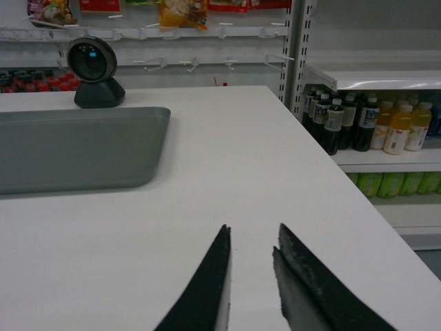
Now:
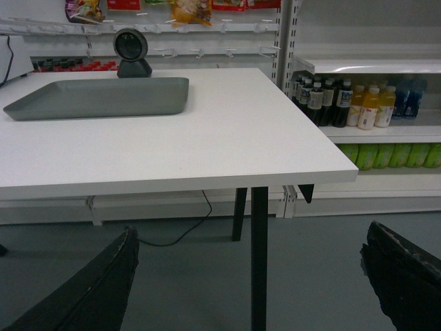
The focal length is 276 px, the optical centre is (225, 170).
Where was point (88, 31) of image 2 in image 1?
[58, 37]
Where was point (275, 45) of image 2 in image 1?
[284, 52]
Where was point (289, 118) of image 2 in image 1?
[333, 198]
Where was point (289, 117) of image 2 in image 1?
[332, 193]
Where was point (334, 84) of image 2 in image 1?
[356, 99]
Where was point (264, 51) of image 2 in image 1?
[271, 60]
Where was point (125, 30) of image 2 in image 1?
[82, 40]
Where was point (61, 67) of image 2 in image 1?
[23, 82]
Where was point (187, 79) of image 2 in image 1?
[167, 110]
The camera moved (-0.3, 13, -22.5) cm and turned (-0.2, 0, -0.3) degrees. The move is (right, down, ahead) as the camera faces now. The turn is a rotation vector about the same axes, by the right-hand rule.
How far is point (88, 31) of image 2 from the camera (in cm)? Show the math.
Match in image 1: (58, 37)
Lens distortion: small
Without the rotation = (58, 37) rotated by (0.2, 0, 0.3) degrees = (58, 35)
Parallax in x = 58 - 88 = -30 px
Pixels from centre = 58 - 225 = -167 px
Depth = (focal length * move right - pixels from centre * move ahead) / parallax = (276 * (-0.3) - (-167) * (-22.5)) / (-30) = (-82.8 - 3757.5) / (-30) = -3840.3 / (-30) = 128.0 cm
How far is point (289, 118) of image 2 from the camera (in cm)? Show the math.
Match in image 1: (333, 198)
Lens distortion: small
Without the rotation = (333, 198) rotated by (0.2, 0, 0.3) degrees = (333, 198)
Parallax in y = 198 - 118 = 80 px
Pixels from centre = 198 - 170 = 28 px
Depth = (focal length * move down - pixels from centre * move ahead) / parallax = (276 * 13 - 28 * (-22.5)) / 80 = (3588 - (-630)) / 80 = 4218 / 80 = 52.7 cm
